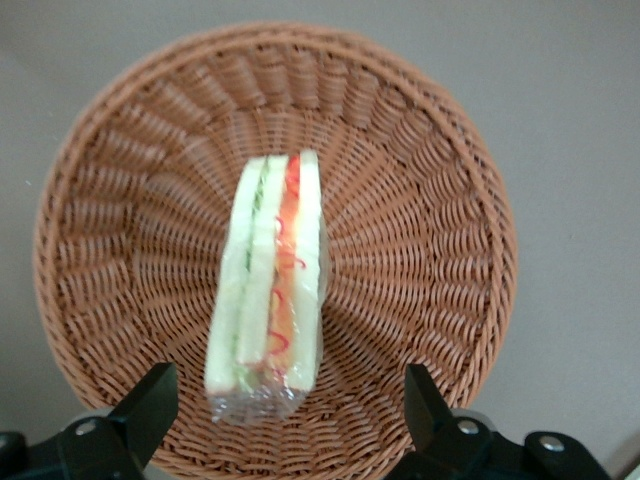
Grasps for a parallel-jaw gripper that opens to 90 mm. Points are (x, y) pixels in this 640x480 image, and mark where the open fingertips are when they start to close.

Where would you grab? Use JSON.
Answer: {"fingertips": [[191, 302], [349, 298]]}

